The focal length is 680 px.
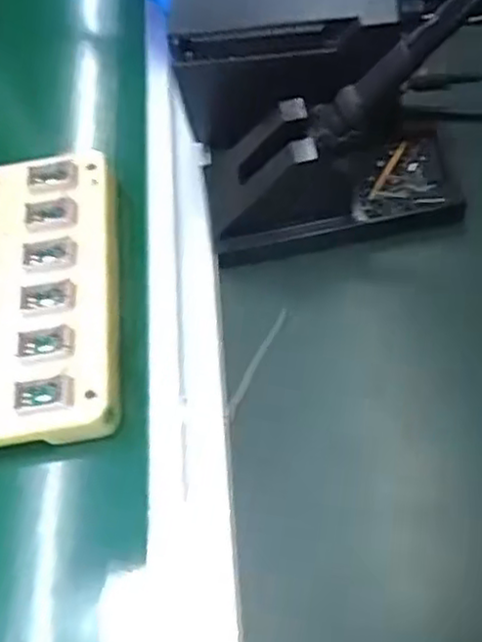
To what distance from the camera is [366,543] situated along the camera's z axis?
482 mm

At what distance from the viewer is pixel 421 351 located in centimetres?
44.4

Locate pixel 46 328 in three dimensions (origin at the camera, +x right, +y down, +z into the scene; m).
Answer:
(-0.111, 0.005, 0.413)

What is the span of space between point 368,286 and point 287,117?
114 millimetres

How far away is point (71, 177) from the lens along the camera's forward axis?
46.6 cm

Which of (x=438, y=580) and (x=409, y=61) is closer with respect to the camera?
(x=409, y=61)

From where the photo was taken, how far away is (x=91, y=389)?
0.392 metres

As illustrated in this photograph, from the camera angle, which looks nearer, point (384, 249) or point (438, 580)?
point (384, 249)

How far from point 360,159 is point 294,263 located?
8.1 cm

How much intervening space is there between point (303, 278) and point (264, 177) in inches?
2.86

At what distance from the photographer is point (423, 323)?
1.429ft

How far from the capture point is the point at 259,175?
1.305 ft

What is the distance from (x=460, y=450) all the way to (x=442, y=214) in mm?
167

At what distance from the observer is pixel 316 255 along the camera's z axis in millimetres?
428

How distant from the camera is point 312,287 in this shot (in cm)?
43.5

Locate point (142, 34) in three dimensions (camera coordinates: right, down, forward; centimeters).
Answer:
(-7.1, -21.4, 53.2)

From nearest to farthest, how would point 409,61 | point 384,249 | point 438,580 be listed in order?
point 409,61, point 384,249, point 438,580

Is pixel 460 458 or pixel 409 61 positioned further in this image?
pixel 460 458

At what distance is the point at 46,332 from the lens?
1.350ft

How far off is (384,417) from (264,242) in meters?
0.151

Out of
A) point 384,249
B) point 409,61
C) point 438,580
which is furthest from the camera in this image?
point 438,580

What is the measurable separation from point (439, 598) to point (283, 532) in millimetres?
122

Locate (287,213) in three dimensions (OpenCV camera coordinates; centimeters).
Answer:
(3.0, -6.4, 41.0)
